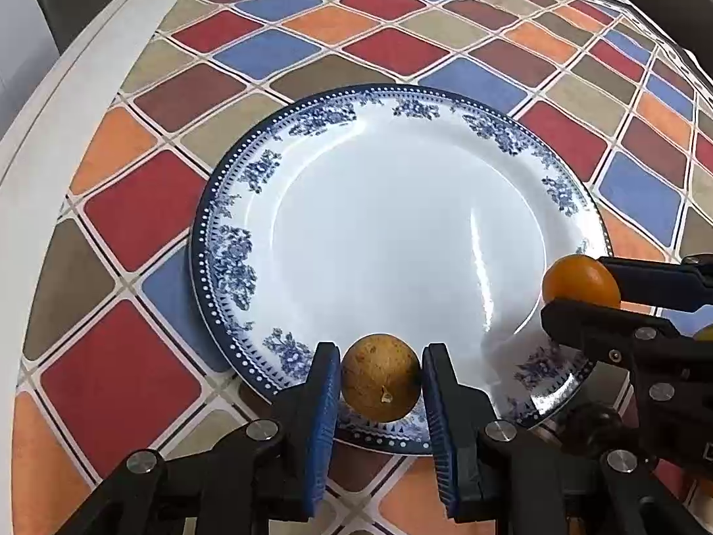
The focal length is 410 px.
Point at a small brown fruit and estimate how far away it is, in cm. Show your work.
Location: (379, 365)
Endpoints: (380, 334), (380, 422)
Span in the image = 422 - 334 = 88 px
Physical span: about 2.8 cm
Distance from the camera = focal length * physical span / span in the image = 410 * 2.8 / 88 = 13.0 cm
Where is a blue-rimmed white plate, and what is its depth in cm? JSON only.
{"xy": [412, 214], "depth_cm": 21.3}
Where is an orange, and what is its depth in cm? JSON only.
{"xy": [577, 276], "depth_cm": 14.6}
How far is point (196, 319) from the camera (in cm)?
17.3
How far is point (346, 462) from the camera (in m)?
0.15
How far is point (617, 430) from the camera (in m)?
0.14
